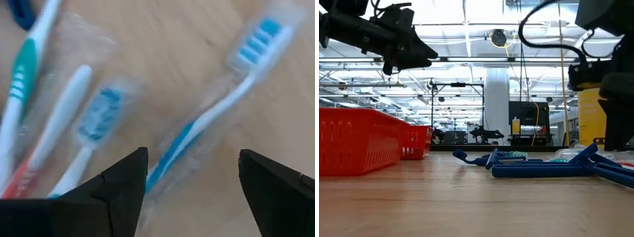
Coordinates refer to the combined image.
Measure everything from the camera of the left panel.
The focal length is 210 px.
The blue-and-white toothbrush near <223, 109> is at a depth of five inches.
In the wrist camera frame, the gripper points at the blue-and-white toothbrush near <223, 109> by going up.
